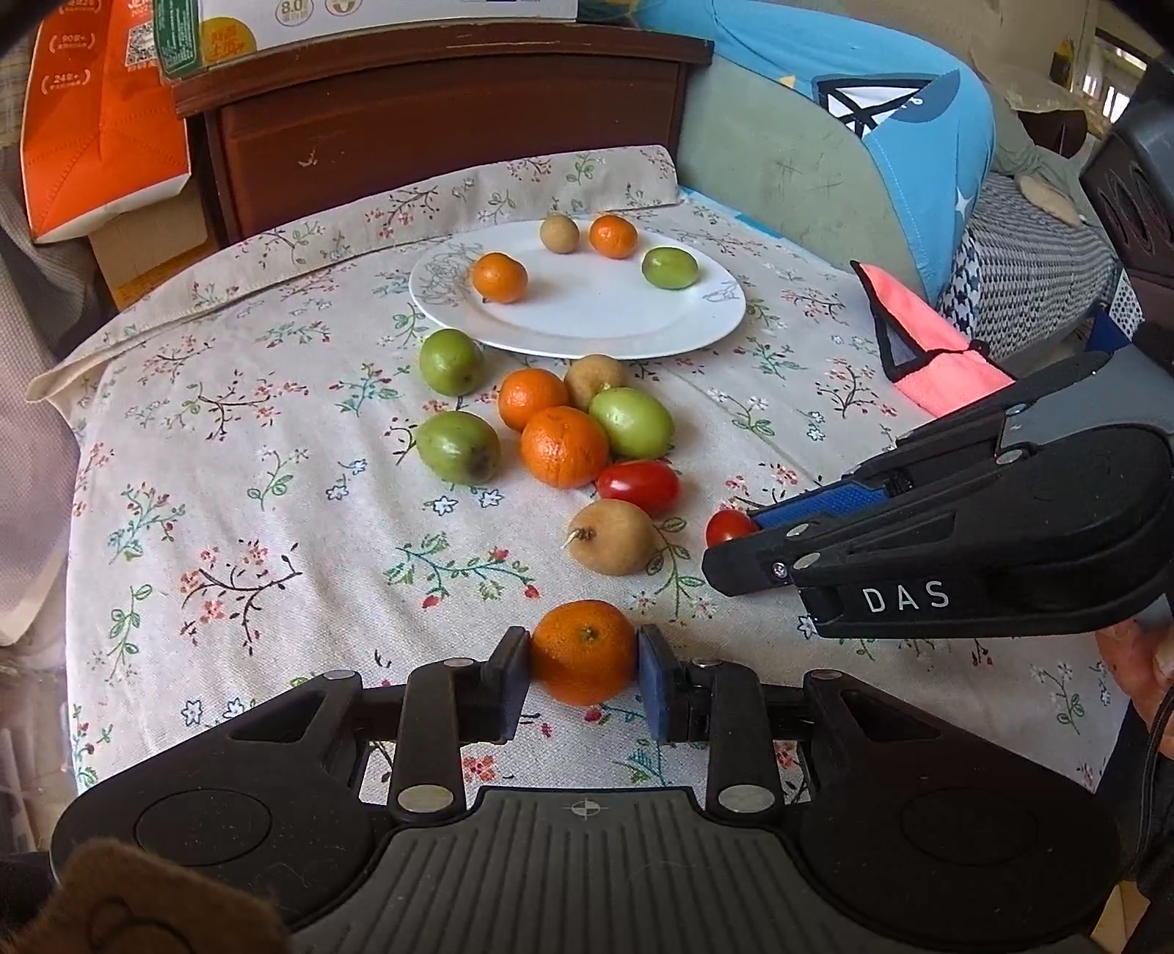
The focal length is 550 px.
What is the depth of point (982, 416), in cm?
14.2
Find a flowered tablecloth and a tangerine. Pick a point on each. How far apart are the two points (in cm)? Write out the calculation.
Flowered tablecloth: pixel (257, 440), depth ≈ 22.5 cm
Tangerine: pixel (582, 643), depth ≈ 13.8 cm
Difference in the image plane ≈ 16.9 cm
Depth difference = 22.5 - 13.8 = 8.7 cm
Total distance = sqrt(difference in the image plane^2 + depth difference^2) = sqrt(16.9^2 + 8.7^2) = 19.0 cm
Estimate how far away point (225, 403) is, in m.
0.24
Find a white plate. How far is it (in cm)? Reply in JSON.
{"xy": [587, 315], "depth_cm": 29.5}
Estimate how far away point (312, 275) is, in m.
0.34
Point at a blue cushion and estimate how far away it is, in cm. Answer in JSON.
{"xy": [880, 95], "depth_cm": 29.9}
